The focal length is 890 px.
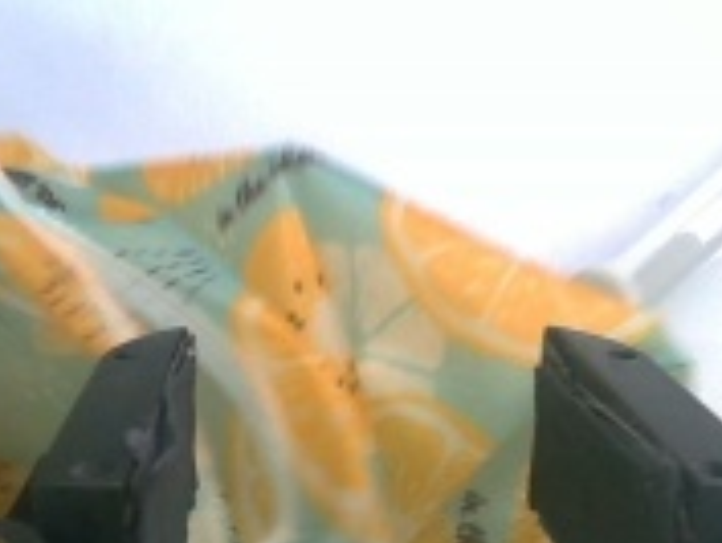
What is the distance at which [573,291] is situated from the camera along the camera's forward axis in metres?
0.16

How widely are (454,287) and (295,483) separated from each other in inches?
1.76

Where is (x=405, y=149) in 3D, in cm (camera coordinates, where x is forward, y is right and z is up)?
(26.9, 1.3, 3.6)

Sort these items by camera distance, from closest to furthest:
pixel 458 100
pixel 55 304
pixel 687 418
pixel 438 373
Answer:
pixel 687 418 < pixel 55 304 < pixel 438 373 < pixel 458 100

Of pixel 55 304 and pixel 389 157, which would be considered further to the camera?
pixel 389 157

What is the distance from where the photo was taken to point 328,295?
0.537 feet

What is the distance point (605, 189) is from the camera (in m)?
0.27

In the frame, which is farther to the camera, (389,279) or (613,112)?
(613,112)

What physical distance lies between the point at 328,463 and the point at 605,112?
18.4 centimetres

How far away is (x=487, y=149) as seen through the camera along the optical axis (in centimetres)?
27.3

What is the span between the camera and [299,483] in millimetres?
143

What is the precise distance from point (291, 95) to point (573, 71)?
0.10 metres

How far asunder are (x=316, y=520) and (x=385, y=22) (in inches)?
8.14

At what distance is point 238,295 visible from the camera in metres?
0.16

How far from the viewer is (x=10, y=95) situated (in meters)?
0.26

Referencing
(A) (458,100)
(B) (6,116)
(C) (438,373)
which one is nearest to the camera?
(C) (438,373)

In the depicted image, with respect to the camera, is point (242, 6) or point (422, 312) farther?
point (242, 6)

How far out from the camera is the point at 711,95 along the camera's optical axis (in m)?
0.30

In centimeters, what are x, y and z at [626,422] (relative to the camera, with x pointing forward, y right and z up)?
(8.5, 2.5, -1.4)

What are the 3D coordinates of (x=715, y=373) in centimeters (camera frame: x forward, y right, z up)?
(22.3, 8.7, -2.5)

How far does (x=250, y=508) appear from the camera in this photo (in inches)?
5.56

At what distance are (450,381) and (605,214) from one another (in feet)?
0.41

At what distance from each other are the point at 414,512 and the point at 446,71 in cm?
17.6
